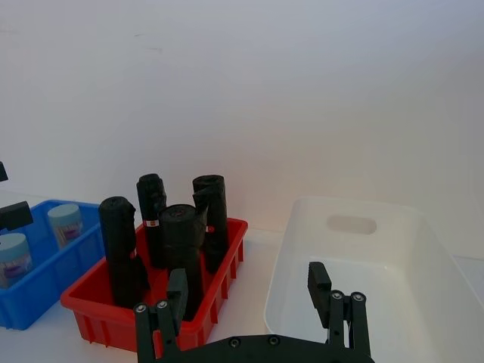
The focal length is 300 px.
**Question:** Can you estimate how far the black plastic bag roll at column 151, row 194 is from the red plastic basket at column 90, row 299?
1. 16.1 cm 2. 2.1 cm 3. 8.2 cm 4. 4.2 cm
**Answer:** 1

